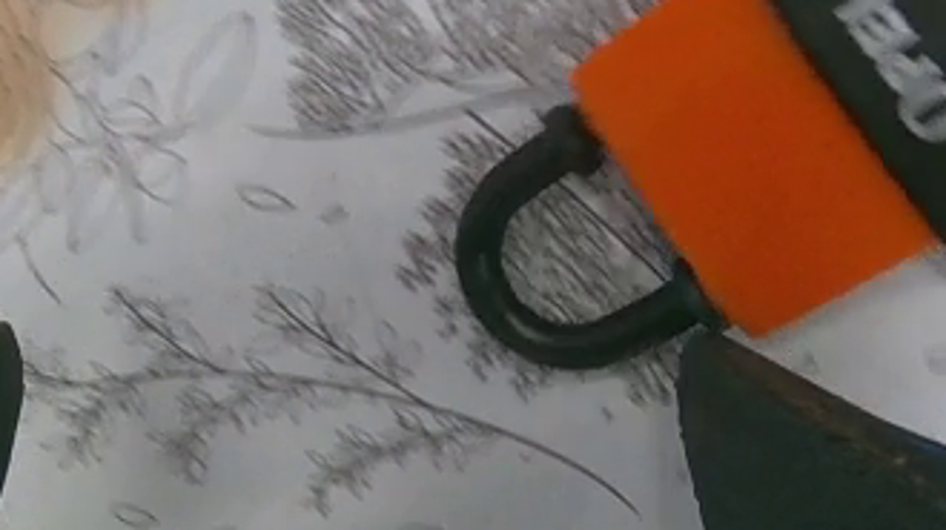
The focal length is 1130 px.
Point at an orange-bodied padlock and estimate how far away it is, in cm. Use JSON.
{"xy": [815, 118], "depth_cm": 12.8}
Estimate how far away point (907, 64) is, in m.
0.123
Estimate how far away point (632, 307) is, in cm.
15.8
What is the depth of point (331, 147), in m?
0.169
